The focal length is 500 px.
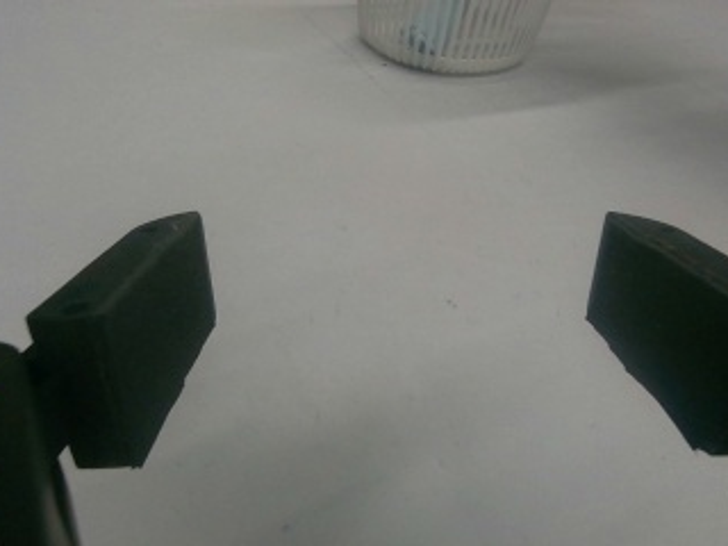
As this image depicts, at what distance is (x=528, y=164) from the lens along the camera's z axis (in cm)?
25.8

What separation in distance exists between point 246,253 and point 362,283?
4.6cm

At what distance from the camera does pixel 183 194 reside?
209 millimetres

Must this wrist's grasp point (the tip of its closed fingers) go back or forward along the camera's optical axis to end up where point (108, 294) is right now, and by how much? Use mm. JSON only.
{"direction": "back", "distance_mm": 37}

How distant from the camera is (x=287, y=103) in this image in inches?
10.67

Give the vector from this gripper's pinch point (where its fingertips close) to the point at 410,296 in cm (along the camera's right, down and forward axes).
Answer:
(1.0, 1.4, 7.7)

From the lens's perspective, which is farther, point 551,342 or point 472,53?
point 472,53

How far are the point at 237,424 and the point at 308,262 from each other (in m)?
0.07

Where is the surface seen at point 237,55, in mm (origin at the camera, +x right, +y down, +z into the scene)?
(-77, -133, 303)

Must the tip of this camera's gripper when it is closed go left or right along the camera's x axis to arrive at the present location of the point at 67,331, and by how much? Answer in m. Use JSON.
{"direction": "left", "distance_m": 0.047}

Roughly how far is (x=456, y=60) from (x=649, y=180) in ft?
0.45

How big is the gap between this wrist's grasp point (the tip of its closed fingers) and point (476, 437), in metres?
0.07

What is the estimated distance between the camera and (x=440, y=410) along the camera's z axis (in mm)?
154

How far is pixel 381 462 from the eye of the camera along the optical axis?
0.461 ft

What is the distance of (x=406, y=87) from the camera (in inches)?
11.87

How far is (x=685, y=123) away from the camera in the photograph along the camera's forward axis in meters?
0.32

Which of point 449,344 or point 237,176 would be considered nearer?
point 449,344

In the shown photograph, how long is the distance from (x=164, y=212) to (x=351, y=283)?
0.08 meters

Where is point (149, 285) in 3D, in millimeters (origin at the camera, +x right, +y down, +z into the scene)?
(-34, 2, 78)

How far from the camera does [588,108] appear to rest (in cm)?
31.4

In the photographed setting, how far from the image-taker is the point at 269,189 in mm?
218

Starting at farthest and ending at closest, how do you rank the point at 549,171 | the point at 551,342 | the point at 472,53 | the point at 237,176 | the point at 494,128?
the point at 472,53, the point at 494,128, the point at 549,171, the point at 237,176, the point at 551,342

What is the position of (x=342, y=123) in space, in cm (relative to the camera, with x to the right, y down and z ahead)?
(-1.1, -7.9, 26.3)

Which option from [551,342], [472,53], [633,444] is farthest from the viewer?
[472,53]

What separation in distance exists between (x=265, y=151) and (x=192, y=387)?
0.419ft

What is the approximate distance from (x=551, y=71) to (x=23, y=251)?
1.097ft

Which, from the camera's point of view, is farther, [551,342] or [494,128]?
[494,128]
